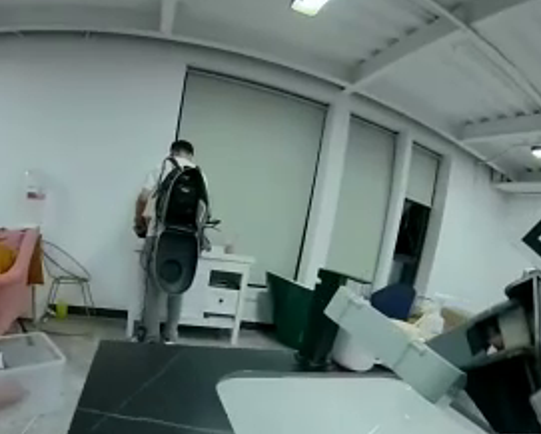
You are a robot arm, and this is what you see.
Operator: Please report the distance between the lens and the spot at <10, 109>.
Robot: 2.26 m
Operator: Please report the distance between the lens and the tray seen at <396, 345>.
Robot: 0.19 m
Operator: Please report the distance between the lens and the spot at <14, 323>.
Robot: 1.55 m
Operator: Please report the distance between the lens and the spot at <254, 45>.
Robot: 2.95 m
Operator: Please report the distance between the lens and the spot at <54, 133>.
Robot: 2.42 m
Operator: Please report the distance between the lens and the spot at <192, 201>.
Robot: 2.08 m
